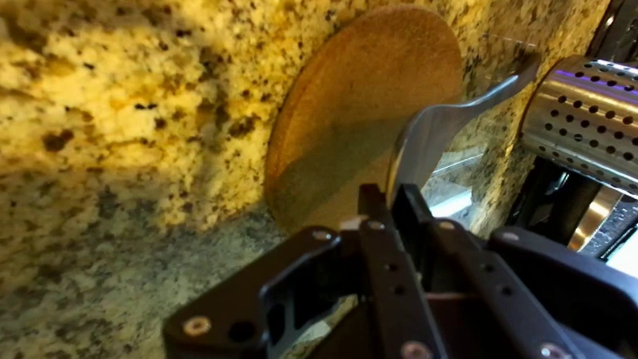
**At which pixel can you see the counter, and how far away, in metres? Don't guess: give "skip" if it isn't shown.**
141,122, 0.161 m

